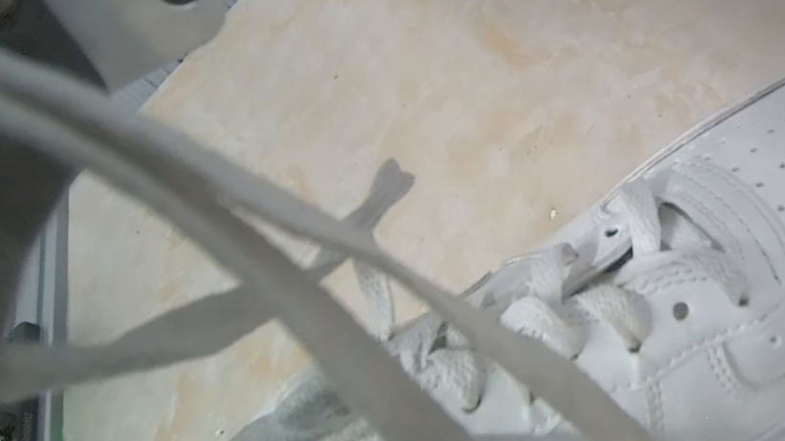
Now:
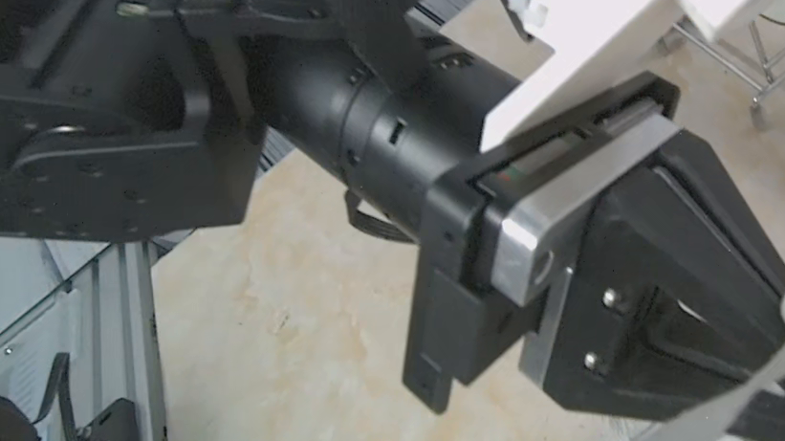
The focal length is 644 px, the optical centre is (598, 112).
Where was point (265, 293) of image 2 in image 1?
hidden
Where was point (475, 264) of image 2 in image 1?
moved
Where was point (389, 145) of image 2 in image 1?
moved
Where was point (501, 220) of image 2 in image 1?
moved
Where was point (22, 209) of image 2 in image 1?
moved
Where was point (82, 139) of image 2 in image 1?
moved
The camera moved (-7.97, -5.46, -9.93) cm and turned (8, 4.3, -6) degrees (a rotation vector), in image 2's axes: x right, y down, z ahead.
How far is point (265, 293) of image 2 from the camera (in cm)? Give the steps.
In image 1: hidden, so can't triangulate
Estimated depth: about 51.8 cm
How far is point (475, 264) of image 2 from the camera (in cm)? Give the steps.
In image 1: it moved, so can't triangulate
Estimated depth: about 14.1 cm
